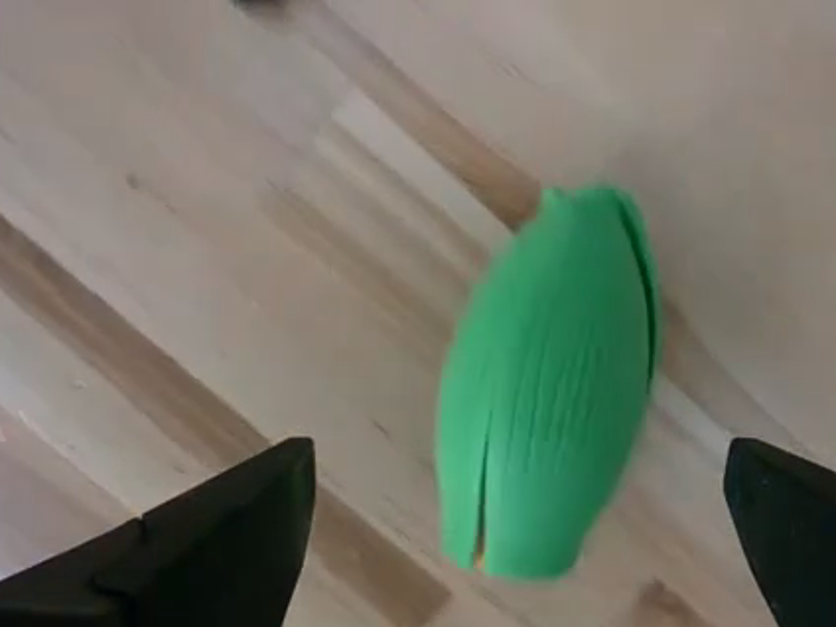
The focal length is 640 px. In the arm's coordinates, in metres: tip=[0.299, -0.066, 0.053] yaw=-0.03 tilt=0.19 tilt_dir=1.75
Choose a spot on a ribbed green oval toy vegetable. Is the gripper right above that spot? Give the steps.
Ribbed green oval toy vegetable: at (555, 348)
Going straight down, the gripper lands at: (529, 421)
Error right in the image: about 0.006 m
Error up in the image: about 0.015 m
Image right, in the arm's axes = (cos(yaw), sin(yaw)) = (cos(-0.03), sin(-0.03)) = (1.000, -0.030)
Image up, in the arm's axes = (-sin(yaw), cos(yaw)) = (0.030, 1.000)
Move = error right * image right + error up * image up = 0.006 * (1.000, -0.030) + 0.015 * (0.030, 1.000) = (0.006, 0.015) m
Goal = tip + move = (0.299, -0.066) + (0.006, 0.015) = (0.305, -0.051) m
Length of the move = sqrt(0.006^2 + 0.015^2) = 0.016 m
Lined up (within 0.02 m)? 0.016 < 0.02, so yes
